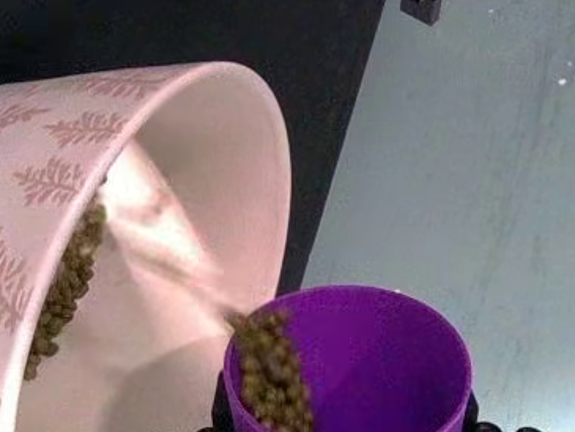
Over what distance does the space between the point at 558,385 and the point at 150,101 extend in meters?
0.734

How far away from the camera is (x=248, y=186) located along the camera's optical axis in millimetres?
224

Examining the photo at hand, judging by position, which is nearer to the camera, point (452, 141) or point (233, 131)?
point (233, 131)

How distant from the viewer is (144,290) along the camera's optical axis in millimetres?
238

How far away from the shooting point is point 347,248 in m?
0.838

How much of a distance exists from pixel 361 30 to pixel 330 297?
39.7 centimetres

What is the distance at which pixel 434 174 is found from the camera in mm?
821

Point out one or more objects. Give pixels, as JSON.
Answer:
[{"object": "cup", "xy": [369, 413]}]

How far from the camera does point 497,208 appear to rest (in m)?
0.790

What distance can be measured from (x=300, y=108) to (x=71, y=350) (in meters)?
0.256

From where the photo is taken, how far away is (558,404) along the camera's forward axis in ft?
2.409

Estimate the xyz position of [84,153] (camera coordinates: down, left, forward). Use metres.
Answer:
(-0.012, 0.040, 0.122)

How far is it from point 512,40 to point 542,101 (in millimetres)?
97

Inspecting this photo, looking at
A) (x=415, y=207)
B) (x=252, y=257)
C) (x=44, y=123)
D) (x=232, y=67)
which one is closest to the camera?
(x=44, y=123)

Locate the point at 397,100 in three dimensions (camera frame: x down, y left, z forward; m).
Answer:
(-0.162, -0.154, 0.852)

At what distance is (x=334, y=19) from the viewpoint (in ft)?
1.480

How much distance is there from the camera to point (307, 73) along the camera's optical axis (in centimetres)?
42.8

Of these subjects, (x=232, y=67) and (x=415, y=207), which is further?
(x=415, y=207)
